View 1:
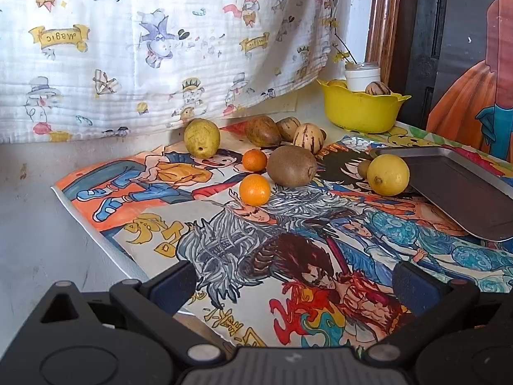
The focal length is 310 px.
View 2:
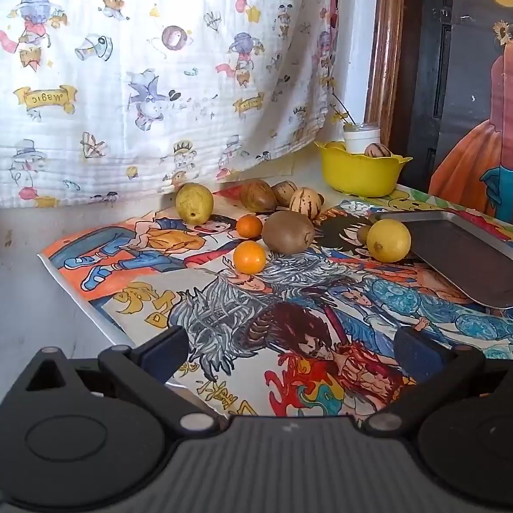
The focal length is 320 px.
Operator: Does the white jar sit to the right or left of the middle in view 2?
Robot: right
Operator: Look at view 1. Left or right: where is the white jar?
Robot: right
